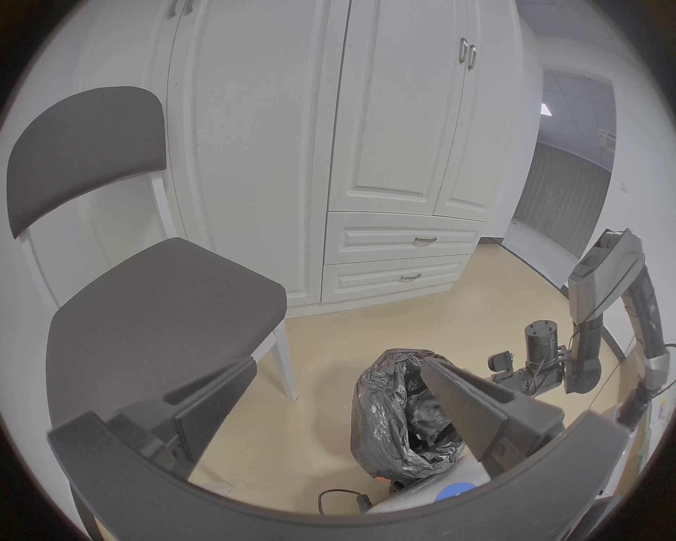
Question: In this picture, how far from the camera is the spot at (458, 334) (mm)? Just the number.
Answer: 727

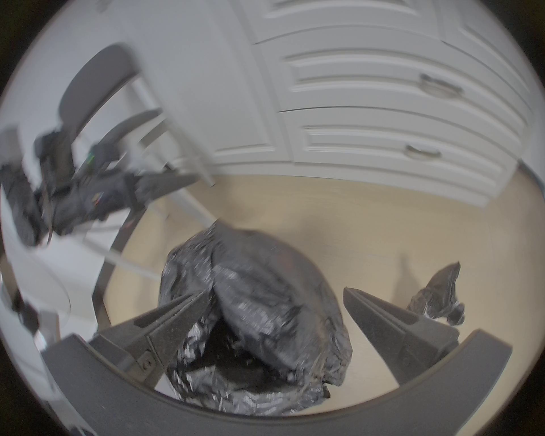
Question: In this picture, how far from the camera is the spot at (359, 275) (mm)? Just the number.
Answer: 326

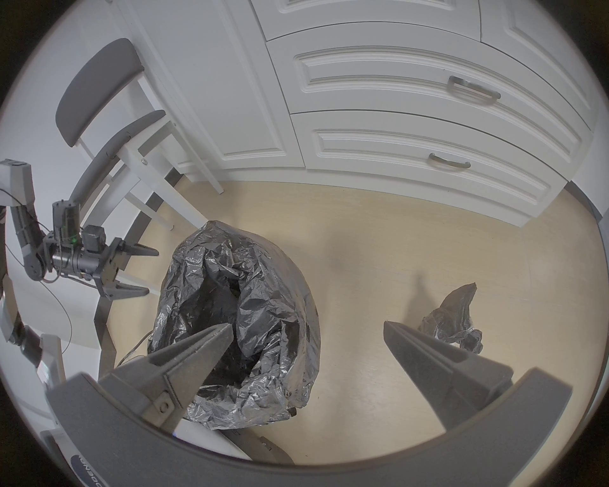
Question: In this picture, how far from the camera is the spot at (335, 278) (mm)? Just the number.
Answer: 407

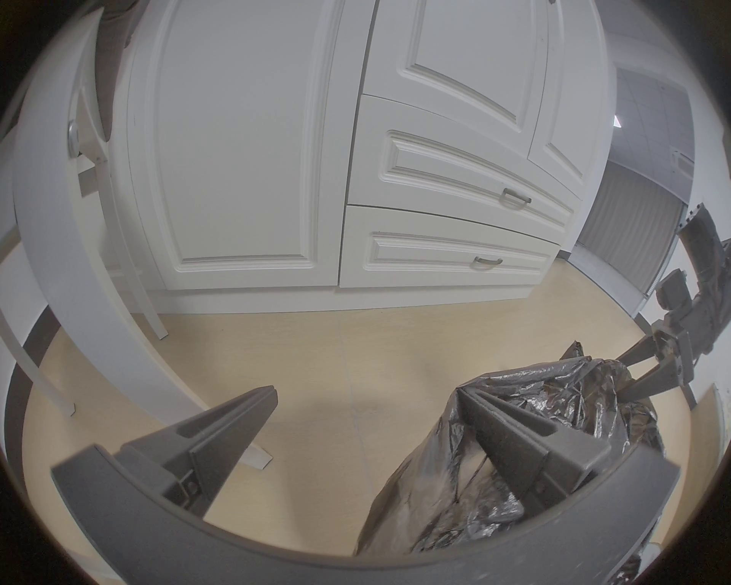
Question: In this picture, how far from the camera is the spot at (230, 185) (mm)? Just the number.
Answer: 257

